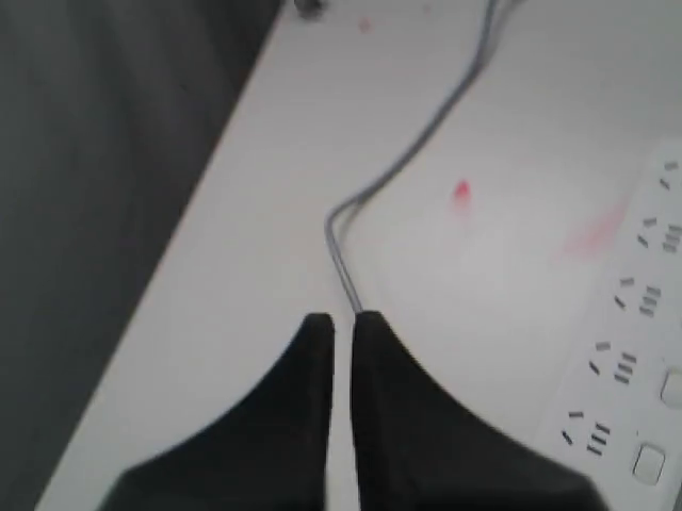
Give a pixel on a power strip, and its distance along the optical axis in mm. [639, 352], 321 mm
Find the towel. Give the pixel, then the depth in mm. I'd need a view that shows the towel, and this one doesn't.
